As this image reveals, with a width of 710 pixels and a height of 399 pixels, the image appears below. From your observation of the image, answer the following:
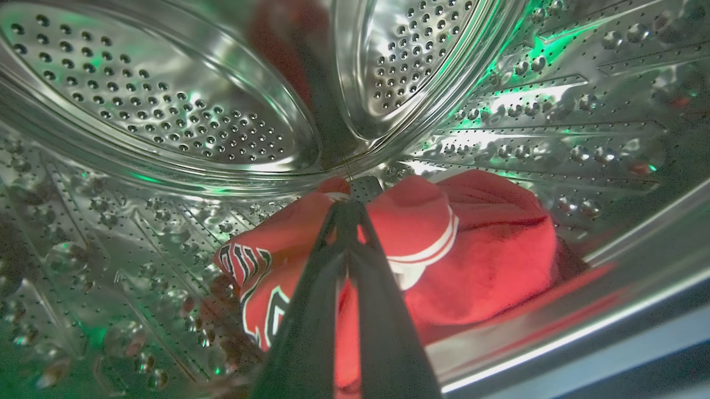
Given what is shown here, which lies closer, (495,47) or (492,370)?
(492,370)

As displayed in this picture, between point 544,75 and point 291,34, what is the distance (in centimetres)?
28.7

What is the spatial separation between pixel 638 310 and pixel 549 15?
313mm

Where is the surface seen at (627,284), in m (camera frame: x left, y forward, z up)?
(-0.145, 0.137, -0.049)

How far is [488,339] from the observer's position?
0.533 ft

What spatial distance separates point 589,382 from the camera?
0.425 ft

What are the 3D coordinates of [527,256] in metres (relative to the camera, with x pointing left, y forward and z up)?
(-0.111, 0.171, -0.041)

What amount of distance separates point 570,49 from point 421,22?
0.535 feet

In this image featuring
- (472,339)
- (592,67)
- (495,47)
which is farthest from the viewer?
(495,47)

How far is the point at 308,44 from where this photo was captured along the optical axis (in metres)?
0.30

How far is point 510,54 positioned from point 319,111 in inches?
9.83

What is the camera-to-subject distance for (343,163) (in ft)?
1.39

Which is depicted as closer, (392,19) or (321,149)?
(392,19)

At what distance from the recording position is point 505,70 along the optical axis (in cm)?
33.5

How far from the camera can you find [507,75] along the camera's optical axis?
334mm

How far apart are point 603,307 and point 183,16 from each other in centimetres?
39.2

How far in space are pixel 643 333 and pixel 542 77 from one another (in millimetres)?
280

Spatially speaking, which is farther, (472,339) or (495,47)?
(495,47)

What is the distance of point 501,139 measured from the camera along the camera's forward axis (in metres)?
0.33

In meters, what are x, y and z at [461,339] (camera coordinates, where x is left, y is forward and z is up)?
(-0.068, 0.170, -0.093)

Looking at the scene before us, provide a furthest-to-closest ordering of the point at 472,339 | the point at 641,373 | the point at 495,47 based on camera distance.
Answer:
1. the point at 495,47
2. the point at 472,339
3. the point at 641,373

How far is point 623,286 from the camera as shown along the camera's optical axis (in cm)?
13.8

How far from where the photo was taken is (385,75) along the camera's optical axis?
13.94 inches
